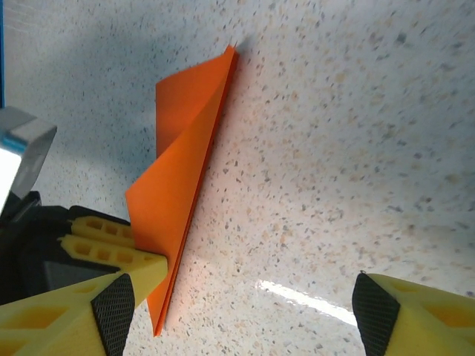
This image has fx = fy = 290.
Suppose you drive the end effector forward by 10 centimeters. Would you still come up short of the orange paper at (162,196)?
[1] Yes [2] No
2
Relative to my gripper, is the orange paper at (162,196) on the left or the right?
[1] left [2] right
1
